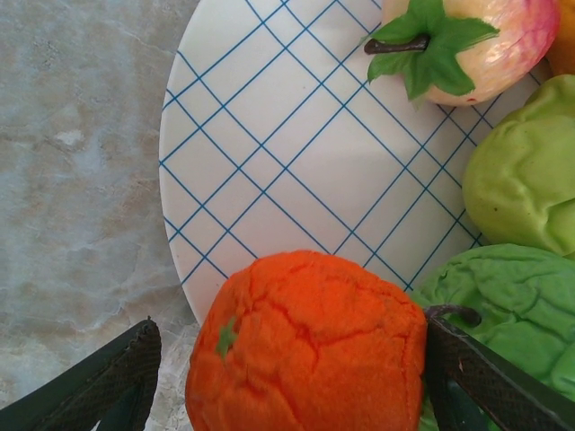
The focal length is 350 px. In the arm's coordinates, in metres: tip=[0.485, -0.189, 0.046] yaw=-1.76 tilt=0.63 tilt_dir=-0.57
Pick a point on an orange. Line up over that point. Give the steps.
Orange: pixel (306, 346)
Spot straight below the gripper: (291, 338)
Offset right in the picture ≈ 0.000 m
Offset up in the picture ≈ 0.002 m
Picture right, in the arm's axes = (cos(yaw), sin(yaw)) = (cos(-1.76), sin(-1.76)) = (-0.188, -0.982)
Picture up, in the arm's axes = (-sin(yaw), cos(yaw)) = (0.982, -0.188)
Move = offset right · picture right + offset up · picture up = 0.000 · (-0.188, -0.982) + 0.002 · (0.982, -0.188) = (0.002, 0.000) m
Goal = tip + move = (0.485, -0.189) + (0.002, 0.000) = (0.487, -0.189) m
Length of the move = √(0.002² + 0.000²) = 0.002 m
Already lined up (within 0.02 m)? 0.002 < 0.02, so yes
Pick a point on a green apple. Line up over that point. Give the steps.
Green apple: pixel (517, 301)
Spot straight below the gripper: (291, 338)
Offset right in the picture ≈ 0.058 m
Offset up in the picture ≈ 0.009 m
Picture right, in the arm's axes = (cos(yaw), sin(yaw)) = (cos(-1.76), sin(-1.76)) = (-0.188, -0.982)
Picture up, in the arm's axes = (-sin(yaw), cos(yaw)) = (0.982, -0.188)
Move = offset right · picture right + offset up · picture up = 0.058 · (-0.188, -0.982) + 0.009 · (0.982, -0.188) = (-0.002, -0.059) m
Goal = tip + move = (0.485, -0.189) + (-0.002, -0.059) = (0.483, -0.248) m
Length of the move = √((-0.002)² + (-0.059)²) = 0.059 m
Already lined up (within 0.02 m)? 0.059 ≥ 0.02, so no
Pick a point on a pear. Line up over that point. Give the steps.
Pear: pixel (526, 171)
Spot straight below the gripper: (291, 338)
Offset right in the picture ≈ 0.074 m
Offset up in the picture ≈ 0.048 m
Picture right, in the arm's axes = (cos(yaw), sin(yaw)) = (cos(-1.76), sin(-1.76)) = (-0.188, -0.982)
Picture up, in the arm's axes = (-sin(yaw), cos(yaw)) = (0.982, -0.188)
Move = offset right · picture right + offset up · picture up = 0.074 · (-0.188, -0.982) + 0.048 · (0.982, -0.188) = (0.033, -0.082) m
Goal = tip + move = (0.485, -0.189) + (0.033, -0.082) = (0.518, -0.271) m
Length of the move = √(0.033² + (-0.082)²) = 0.088 m
Already lined up (within 0.02 m)? 0.088 ≥ 0.02, so no
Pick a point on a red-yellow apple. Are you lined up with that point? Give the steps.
Red-yellow apple: pixel (472, 40)
Spot straight below the gripper: (291, 338)
Offset right in the picture ≈ 0.055 m
Offset up in the picture ≈ 0.086 m
Picture right, in the arm's axes = (cos(yaw), sin(yaw)) = (cos(-1.76), sin(-1.76)) = (-0.188, -0.982)
Picture up, in the arm's axes = (-sin(yaw), cos(yaw)) = (0.982, -0.188)
Move = offset right · picture right + offset up · picture up = 0.055 · (-0.188, -0.982) + 0.086 · (0.982, -0.188) = (0.074, -0.070) m
Goal = tip + move = (0.485, -0.189) + (0.074, -0.070) = (0.559, -0.259) m
Length of the move = √(0.074² + (-0.070)²) = 0.102 m
Lined up (within 0.02 m)? 0.102 ≥ 0.02, so no
